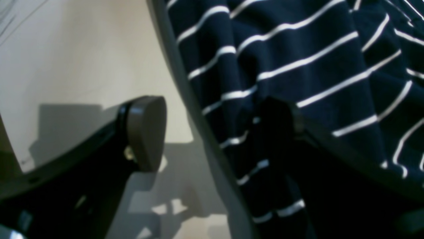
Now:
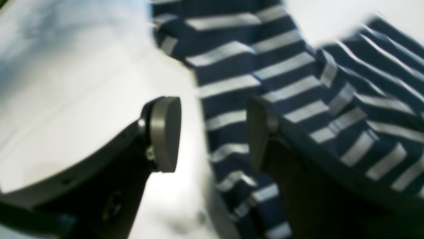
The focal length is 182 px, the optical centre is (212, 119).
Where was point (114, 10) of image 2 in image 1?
out of view
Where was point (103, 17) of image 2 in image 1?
out of view
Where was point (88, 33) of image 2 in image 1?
out of view
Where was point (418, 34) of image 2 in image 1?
out of view
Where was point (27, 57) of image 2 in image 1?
out of view
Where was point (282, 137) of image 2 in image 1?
on the gripper
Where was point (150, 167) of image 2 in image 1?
on the gripper
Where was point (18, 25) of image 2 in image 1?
out of view
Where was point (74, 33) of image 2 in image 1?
out of view
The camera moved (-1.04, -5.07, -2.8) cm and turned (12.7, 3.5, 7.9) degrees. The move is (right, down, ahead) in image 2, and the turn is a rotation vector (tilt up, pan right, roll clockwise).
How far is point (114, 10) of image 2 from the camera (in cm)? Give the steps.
Match in image 1: out of view, so can't triangulate
Estimated depth ≈ 23.9 cm
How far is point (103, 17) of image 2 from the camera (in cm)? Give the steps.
Match in image 1: out of view, so can't triangulate
Estimated depth ≈ 23.6 cm
